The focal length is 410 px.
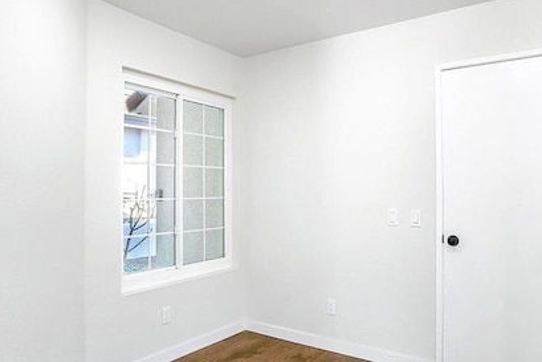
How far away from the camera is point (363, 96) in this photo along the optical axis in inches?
126

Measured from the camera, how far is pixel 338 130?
131 inches

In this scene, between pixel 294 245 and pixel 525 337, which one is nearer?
pixel 525 337

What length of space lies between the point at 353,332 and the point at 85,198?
2.22 m

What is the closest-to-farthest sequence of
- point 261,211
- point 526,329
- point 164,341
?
point 526,329 → point 164,341 → point 261,211

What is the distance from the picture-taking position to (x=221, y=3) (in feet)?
9.26

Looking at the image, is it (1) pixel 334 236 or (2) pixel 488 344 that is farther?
(1) pixel 334 236

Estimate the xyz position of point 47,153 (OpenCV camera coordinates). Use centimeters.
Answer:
(-111, -13, 207)

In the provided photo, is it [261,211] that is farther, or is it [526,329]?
[261,211]

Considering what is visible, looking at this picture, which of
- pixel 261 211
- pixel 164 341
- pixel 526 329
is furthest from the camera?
pixel 261 211

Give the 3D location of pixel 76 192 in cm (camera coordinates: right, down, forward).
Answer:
(-116, 8, 246)

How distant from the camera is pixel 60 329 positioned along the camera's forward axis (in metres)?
2.17

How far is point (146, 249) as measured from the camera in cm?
316

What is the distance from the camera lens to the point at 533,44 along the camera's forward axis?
2.55m

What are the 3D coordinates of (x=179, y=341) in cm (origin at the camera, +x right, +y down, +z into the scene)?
(-73, 128, 317)

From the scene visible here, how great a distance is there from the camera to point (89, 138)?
106 inches

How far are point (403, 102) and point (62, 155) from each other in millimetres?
2294

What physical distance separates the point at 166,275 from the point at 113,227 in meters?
0.67

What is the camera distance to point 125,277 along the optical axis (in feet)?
9.77

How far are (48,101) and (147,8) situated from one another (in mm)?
1151

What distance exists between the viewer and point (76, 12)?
98.7 inches

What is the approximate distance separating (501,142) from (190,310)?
2611 mm

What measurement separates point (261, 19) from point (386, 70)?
1009 millimetres
